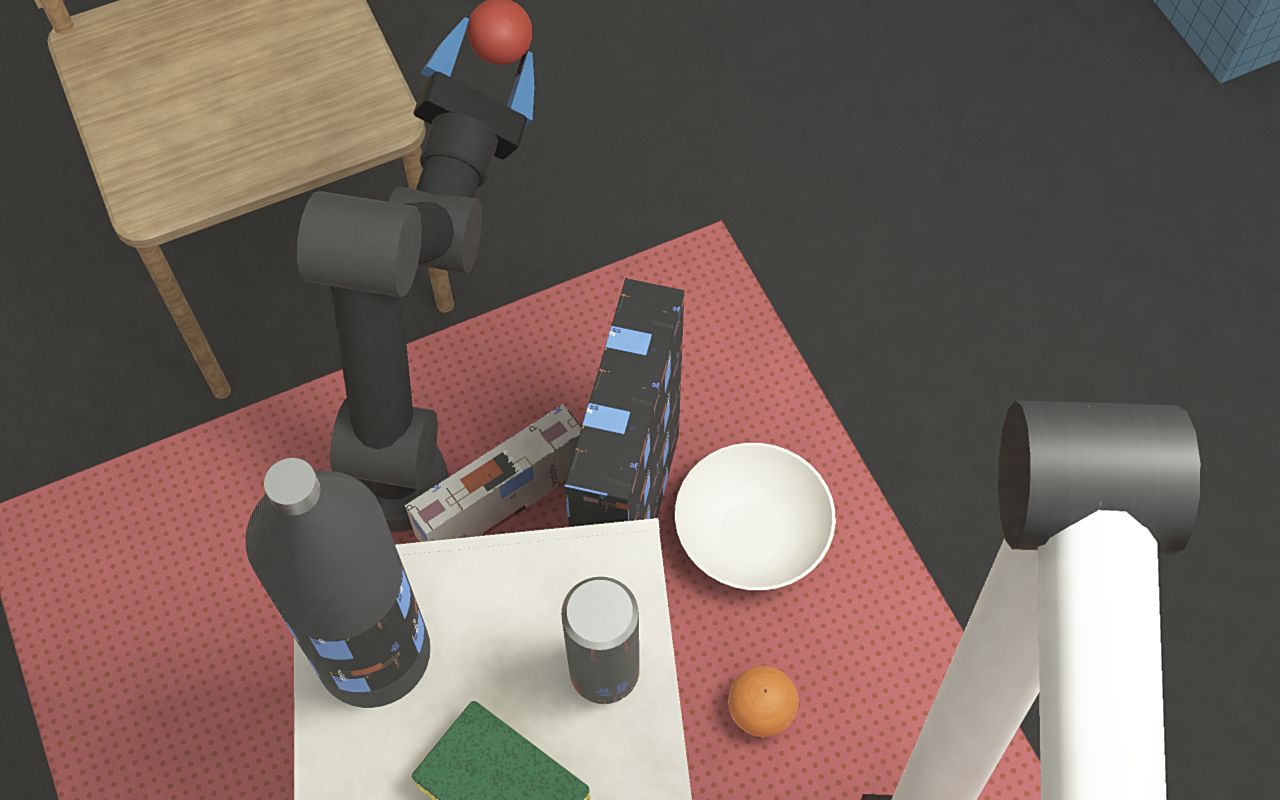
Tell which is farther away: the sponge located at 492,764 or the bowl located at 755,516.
The bowl
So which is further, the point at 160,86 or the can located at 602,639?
The point at 160,86
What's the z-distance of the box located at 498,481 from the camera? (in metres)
1.48 m
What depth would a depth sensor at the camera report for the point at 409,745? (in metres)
1.15 m
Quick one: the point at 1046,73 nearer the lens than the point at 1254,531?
Nope
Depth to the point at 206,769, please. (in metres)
1.44 m
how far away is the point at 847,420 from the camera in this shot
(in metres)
2.44 m
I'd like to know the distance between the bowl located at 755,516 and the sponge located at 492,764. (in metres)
0.51 m
